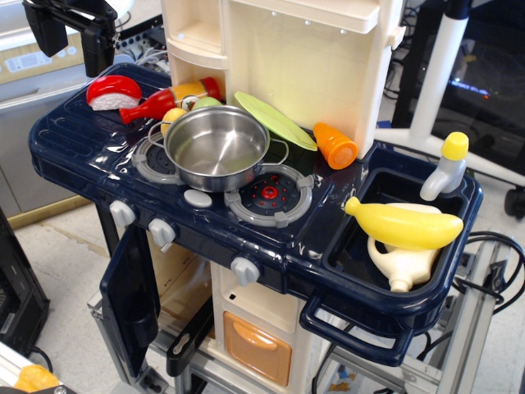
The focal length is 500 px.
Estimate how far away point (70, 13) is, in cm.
43.1
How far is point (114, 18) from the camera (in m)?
0.41
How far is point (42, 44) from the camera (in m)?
0.46
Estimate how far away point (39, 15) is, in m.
0.43
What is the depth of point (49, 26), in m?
0.45
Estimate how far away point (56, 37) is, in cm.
46.5
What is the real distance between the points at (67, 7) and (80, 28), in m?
0.02
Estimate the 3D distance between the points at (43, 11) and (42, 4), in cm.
0.6
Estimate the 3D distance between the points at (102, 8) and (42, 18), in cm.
6.9
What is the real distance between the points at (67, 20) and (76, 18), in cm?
0.9
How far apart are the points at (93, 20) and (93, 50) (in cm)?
2.4
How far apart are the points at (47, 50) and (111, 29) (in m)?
0.09
